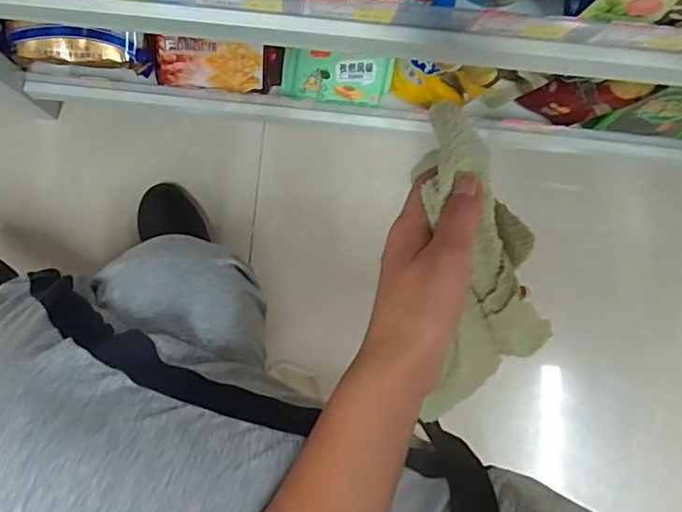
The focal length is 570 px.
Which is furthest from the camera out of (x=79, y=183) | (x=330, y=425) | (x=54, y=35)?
(x=79, y=183)

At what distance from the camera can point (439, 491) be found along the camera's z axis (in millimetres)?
350

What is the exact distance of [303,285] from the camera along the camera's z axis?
82.5 centimetres

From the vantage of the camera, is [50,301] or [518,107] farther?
[518,107]

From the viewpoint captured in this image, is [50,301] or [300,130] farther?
[300,130]

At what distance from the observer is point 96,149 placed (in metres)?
0.795

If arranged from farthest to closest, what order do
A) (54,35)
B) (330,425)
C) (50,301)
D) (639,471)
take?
(639,471)
(54,35)
(50,301)
(330,425)

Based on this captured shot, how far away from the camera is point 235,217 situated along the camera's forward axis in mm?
820

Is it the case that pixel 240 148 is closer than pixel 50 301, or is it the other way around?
pixel 50 301

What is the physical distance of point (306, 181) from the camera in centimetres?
82.2

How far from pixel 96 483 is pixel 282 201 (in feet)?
2.012

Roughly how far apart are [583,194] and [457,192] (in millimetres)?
591

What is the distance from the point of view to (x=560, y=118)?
70.6 centimetres

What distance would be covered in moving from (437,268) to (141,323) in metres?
0.169

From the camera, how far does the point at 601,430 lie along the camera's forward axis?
2.869ft

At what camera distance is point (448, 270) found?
295 millimetres

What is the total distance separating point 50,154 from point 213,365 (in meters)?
0.636

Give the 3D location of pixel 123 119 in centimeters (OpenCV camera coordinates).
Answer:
(-32.4, -20.3, 79.1)

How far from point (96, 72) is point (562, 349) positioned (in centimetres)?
72.9

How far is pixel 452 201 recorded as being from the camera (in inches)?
12.74

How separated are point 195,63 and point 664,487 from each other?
84.0 centimetres

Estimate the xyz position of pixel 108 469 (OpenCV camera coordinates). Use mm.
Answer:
(-98, 89, 238)

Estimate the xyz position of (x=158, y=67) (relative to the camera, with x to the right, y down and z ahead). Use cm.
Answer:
(-21.8, -22.5, 63.6)
